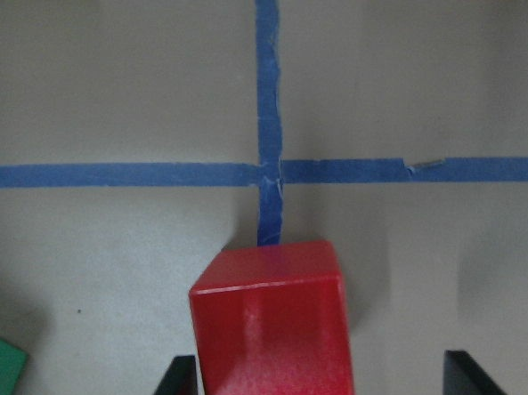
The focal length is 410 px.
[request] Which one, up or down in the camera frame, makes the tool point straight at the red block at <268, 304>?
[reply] up
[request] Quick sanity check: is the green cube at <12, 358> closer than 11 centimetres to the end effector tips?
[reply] No.
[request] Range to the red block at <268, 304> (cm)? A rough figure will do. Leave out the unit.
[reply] 13
